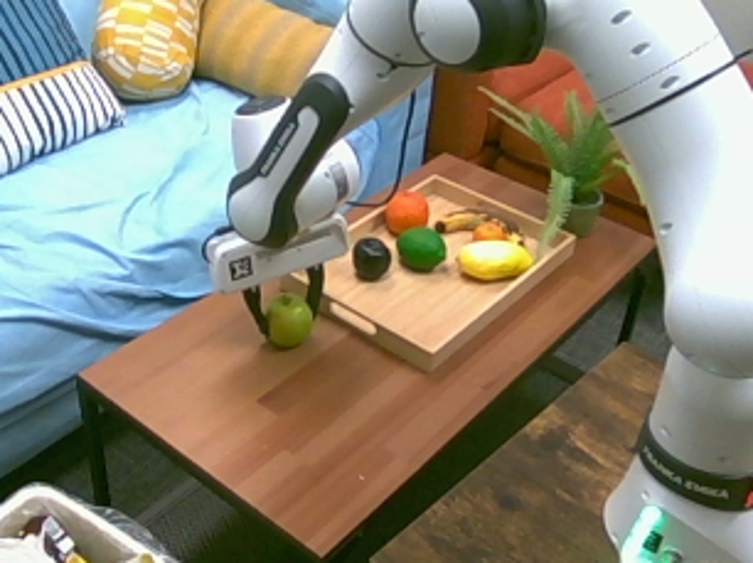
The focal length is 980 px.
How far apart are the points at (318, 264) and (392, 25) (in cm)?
47.5
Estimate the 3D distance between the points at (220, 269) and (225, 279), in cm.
1.8
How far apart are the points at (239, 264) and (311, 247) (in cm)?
10.3
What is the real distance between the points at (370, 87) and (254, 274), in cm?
39.6
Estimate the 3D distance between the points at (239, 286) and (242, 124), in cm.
23.3
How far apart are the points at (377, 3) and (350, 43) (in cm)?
5.4
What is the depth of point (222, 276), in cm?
130.3
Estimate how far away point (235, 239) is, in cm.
129.6
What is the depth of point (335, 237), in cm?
134.4
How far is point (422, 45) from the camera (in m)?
0.961
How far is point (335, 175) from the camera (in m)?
1.165
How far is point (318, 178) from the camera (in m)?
1.147
